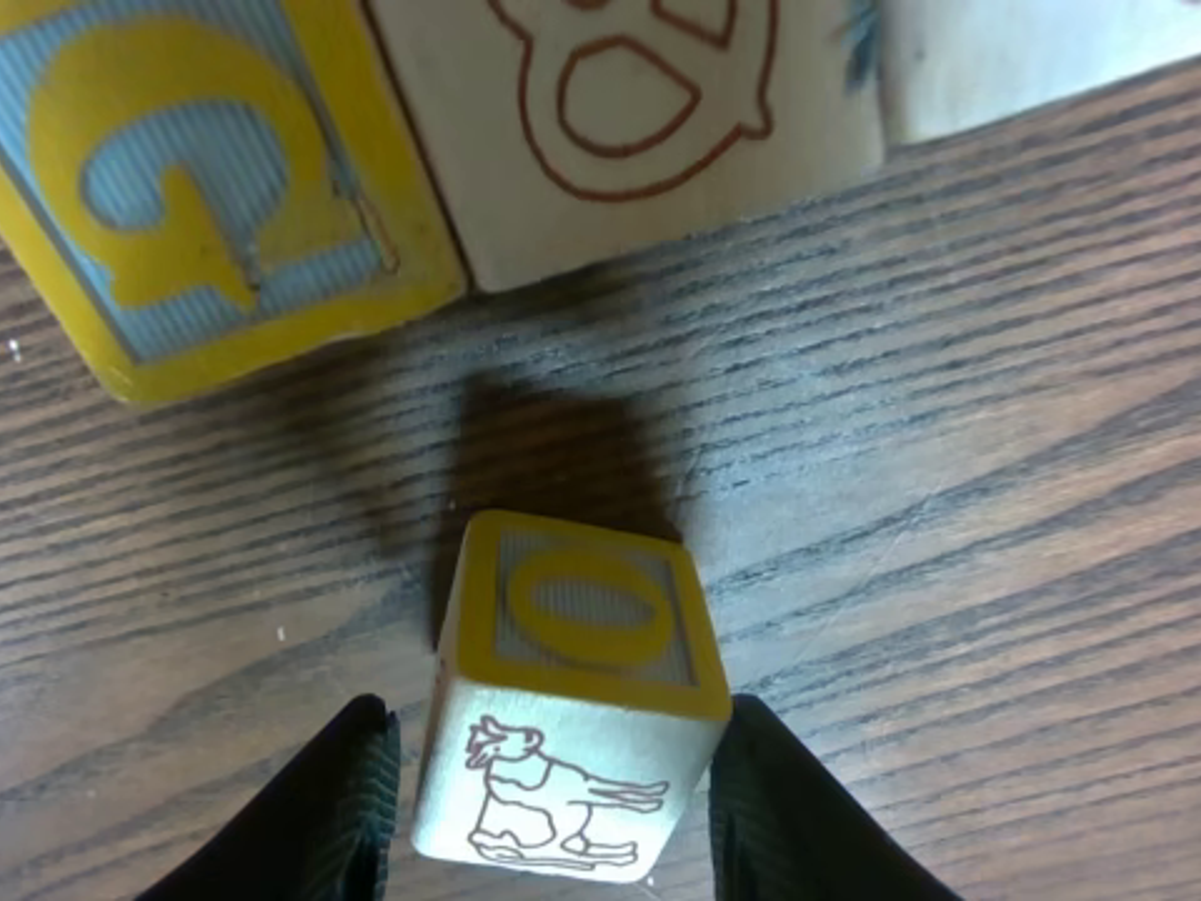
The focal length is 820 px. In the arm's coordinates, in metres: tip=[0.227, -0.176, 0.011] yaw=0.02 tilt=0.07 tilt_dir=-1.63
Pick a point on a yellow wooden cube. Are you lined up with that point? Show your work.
Yellow wooden cube: pixel (581, 692)
Where the gripper would land: (535, 740)
Gap right in the image ≈ 0.005 m
Gap up in the image ≈ 0.014 m
Image right, in the arm's axes = (cos(yaw), sin(yaw)) = (cos(0.02), sin(0.02)) = (1.000, 0.020)
Image up, in the arm's axes = (-sin(yaw), cos(yaw)) = (-0.020, 1.000)
Move = gap right · image right + gap up · image up = 0.005 · (1.000, 0.020) + 0.014 · (-0.020, 1.000) = (0.005, 0.014) m
New position = tip + move = (0.227, -0.176) + (0.005, 0.014) = (0.232, -0.162) m
Distance to move = √(0.005² + 0.014²) = 0.015 m
Lined up (within 0.02 m)? 0.015 < 0.02, so yes
